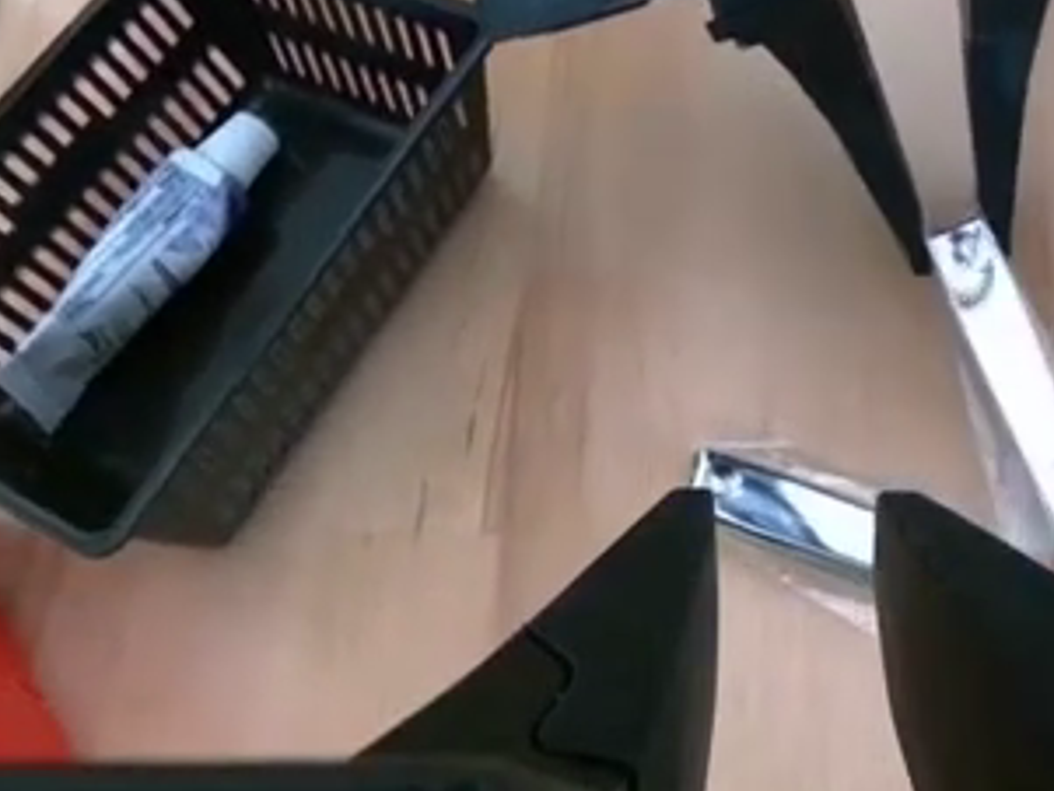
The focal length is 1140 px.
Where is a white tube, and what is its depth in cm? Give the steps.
Pixel: (162, 239)
Endpoints: (19, 403), (261, 122)
Size in pixels = √((261 - 19)² + (403 - 122)²) = 371 px
Actual size ≈ 9.6 cm
Depth = focal length × actual size / size in pixels = 1140 × 9.6 / 371 = 29.5 cm
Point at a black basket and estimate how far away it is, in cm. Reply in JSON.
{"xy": [239, 22], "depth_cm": 32.6}
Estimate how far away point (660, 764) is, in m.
0.072
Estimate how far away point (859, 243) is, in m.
0.300
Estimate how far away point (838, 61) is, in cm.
24.9
